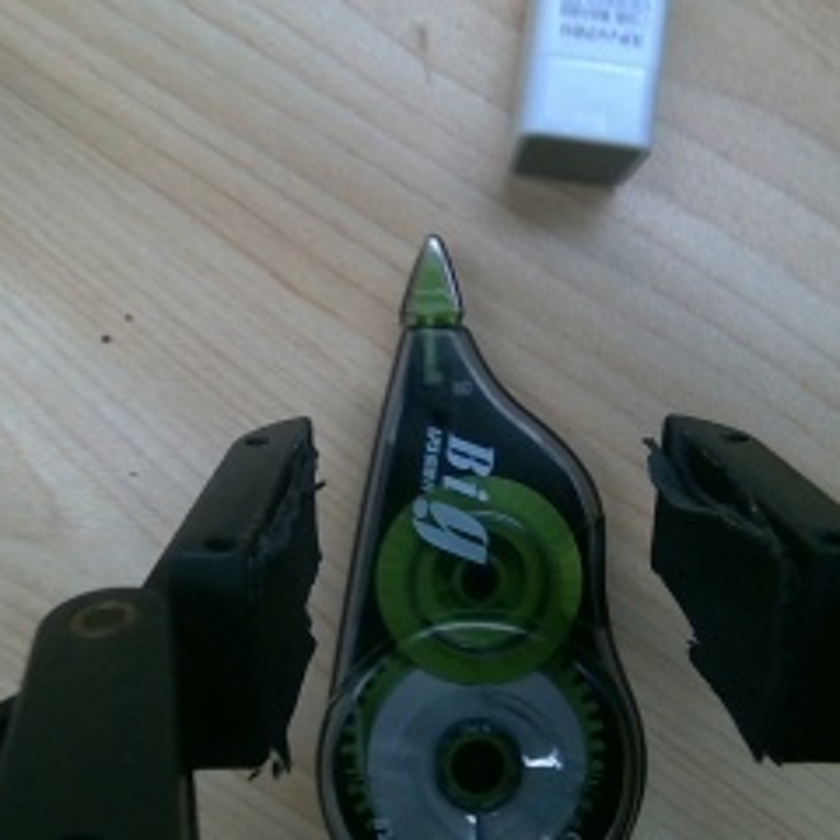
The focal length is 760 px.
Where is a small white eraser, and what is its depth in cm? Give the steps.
Pixel: (589, 78)
Edges: (524, 81), (656, 96)
Apparent size = sqrt((656 - 524)^2 + (96 - 81)^2) = 133 px
Real size ≈ 1.9 cm
Depth = focal length * real size / apparent size = 760 * 1.9 / 133 = 10.9 cm
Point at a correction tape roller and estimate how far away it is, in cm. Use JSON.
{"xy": [477, 614], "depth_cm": 8.8}
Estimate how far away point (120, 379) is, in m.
0.127
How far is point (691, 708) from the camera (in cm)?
12.8
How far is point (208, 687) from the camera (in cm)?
7.1
